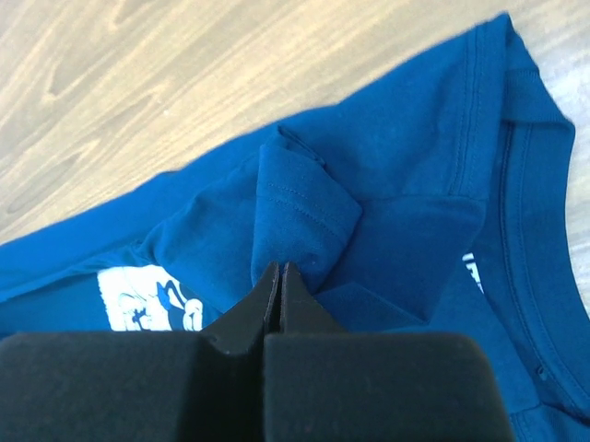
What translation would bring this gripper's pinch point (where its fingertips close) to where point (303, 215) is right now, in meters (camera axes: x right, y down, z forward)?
(0.009, -0.023, 0.024)

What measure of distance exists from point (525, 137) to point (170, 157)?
23.3cm

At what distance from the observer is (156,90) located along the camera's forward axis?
27.7 cm

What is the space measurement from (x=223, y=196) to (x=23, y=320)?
32.0 centimetres

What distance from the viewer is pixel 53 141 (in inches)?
13.65

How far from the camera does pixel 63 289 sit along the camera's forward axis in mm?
354

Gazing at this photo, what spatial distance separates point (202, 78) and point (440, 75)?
0.163m

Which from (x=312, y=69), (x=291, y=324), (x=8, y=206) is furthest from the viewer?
(x=8, y=206)

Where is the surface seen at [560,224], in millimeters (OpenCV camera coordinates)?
(121, 1, 165)

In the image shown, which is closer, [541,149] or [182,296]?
[541,149]

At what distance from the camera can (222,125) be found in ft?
0.824

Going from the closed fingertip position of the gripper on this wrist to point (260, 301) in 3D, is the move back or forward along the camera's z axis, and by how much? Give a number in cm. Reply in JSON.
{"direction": "back", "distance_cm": 4.8}

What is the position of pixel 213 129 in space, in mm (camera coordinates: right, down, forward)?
(-60, -66, 255)

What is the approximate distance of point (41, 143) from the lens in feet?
1.170

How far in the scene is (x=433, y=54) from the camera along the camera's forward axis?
0.175 metres

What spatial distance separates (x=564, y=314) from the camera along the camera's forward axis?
16.8cm

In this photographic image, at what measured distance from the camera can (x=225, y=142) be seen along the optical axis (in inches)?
9.91

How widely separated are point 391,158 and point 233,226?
3.80 inches

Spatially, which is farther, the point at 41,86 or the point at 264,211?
the point at 41,86

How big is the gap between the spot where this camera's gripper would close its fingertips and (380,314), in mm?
58

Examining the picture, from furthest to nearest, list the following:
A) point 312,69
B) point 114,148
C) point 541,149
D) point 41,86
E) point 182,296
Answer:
point 41,86 > point 114,148 > point 182,296 > point 312,69 > point 541,149

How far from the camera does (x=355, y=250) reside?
19.1 centimetres

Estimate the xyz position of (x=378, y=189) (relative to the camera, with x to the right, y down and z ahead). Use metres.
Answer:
(0.042, -0.018, 0.190)

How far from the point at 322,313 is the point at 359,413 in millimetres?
63

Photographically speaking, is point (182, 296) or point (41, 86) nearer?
point (182, 296)

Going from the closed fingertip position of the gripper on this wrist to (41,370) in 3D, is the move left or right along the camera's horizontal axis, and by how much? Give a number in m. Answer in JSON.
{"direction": "left", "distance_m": 0.017}
